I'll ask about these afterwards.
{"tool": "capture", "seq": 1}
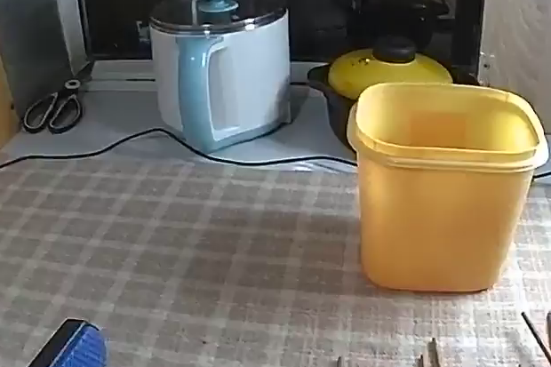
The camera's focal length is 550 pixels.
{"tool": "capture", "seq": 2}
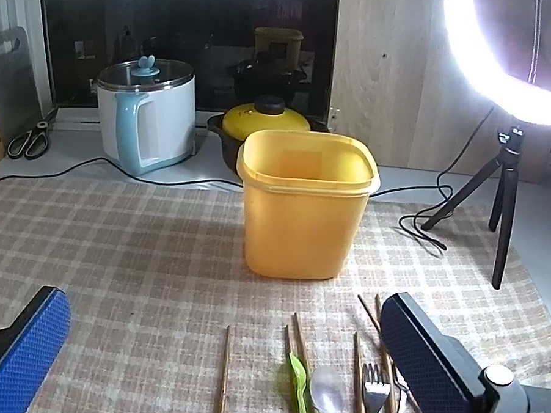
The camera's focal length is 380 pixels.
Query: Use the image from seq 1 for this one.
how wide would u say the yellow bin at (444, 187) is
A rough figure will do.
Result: roughly 12 cm
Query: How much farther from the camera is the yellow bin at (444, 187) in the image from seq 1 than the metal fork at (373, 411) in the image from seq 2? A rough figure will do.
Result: 10 cm
